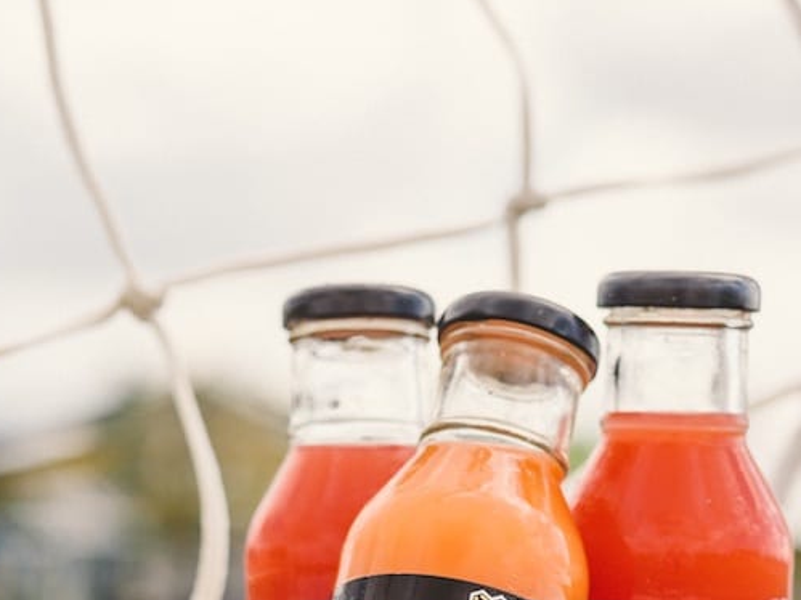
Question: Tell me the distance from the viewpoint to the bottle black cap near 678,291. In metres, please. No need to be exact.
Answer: Around 0.66 metres.

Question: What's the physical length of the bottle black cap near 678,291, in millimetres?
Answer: around 42 millimetres

